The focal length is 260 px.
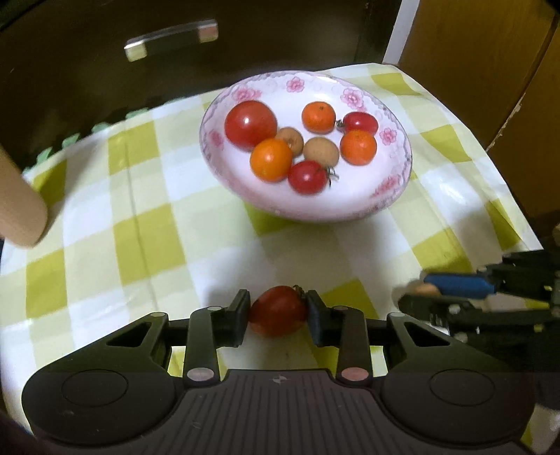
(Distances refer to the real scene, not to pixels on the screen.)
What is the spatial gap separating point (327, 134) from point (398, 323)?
0.660 ft

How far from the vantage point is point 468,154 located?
253mm

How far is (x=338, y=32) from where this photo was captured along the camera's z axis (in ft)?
0.790

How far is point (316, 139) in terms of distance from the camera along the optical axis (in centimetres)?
20.2

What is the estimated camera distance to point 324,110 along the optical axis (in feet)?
0.719

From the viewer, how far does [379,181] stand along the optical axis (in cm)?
20.7

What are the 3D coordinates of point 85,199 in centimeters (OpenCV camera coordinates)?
(-18.4, -3.6, 19.7)

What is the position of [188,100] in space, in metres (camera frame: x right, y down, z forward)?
(-0.101, -0.153, 0.254)

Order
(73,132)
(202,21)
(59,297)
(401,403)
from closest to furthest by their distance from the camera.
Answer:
(401,403) → (59,297) → (202,21) → (73,132)

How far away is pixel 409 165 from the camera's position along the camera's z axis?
194 mm

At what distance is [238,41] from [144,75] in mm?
108

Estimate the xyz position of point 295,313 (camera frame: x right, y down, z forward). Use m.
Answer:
(0.009, 0.043, 0.146)

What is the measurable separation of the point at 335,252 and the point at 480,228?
0.543 ft

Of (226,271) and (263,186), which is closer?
(226,271)

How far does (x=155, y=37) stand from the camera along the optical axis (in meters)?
0.171

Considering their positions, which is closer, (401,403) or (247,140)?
(401,403)

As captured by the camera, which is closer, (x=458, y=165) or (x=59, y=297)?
(x=59, y=297)

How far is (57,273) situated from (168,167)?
0.141 meters

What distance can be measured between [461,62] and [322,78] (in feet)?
2.083

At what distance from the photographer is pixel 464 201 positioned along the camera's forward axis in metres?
0.218

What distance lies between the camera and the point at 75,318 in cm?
15.2

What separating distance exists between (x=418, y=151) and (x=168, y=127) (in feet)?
0.868

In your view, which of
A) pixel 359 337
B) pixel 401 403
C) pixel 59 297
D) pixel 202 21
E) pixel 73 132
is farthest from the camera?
pixel 73 132
